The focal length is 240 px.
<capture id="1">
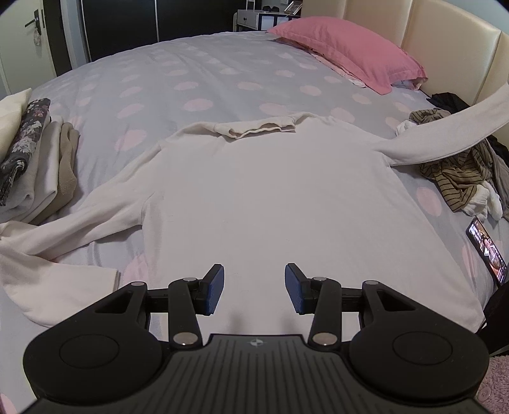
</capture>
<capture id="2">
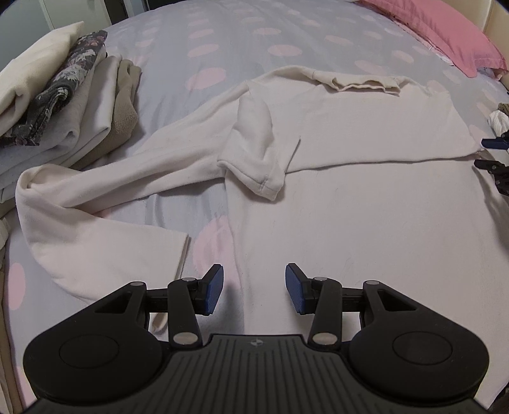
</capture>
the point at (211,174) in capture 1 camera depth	368 millimeters
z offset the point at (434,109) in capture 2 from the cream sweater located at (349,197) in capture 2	94 millimeters
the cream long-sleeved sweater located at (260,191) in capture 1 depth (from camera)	348 millimeters
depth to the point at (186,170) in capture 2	238 millimeters
